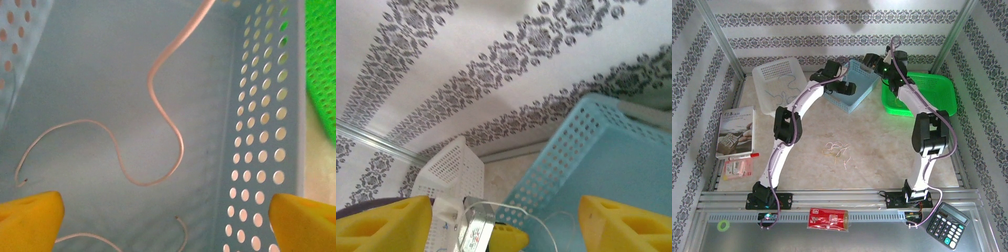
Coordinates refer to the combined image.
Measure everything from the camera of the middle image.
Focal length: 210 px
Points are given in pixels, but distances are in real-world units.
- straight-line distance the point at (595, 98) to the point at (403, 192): 74.0cm.
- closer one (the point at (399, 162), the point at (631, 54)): The point at (631, 54).
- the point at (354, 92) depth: 50.0cm.
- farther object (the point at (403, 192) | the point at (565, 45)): The point at (403, 192).
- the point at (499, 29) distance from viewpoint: 27.5cm.
